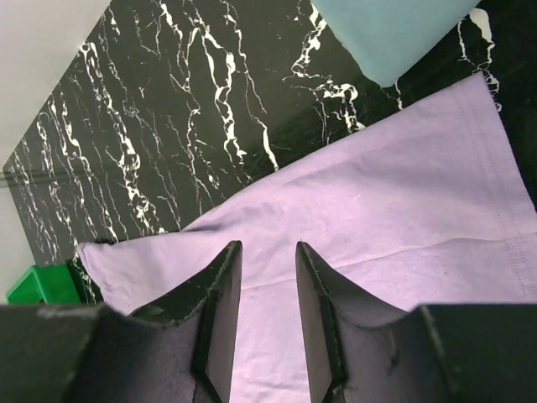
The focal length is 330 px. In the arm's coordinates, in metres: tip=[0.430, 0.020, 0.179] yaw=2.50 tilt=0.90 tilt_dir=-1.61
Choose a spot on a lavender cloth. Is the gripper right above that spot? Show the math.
Lavender cloth: at (414, 206)
Spot straight below the gripper: (381, 200)
Offset right in the image ≈ 0.027 m
Offset up in the image ≈ -0.003 m
Image right, in the arm's axes = (cos(yaw), sin(yaw)) = (cos(2.50), sin(2.50)) = (-0.801, 0.598)
Image up, in the arm's axes = (-sin(yaw), cos(yaw)) = (-0.598, -0.801)
Move = offset right · image right + offset up · image up = 0.027 · (-0.801, 0.598) + (-0.003) · (-0.598, -0.801) = (-0.020, 0.019) m
Goal = tip + move = (0.430, 0.020) + (-0.020, 0.019) = (0.410, 0.039) m
Length of the move = √((-0.020)² + 0.019²) = 0.028 m
Lined up (within 0.02 m)? 0.028 ≥ 0.02, so no
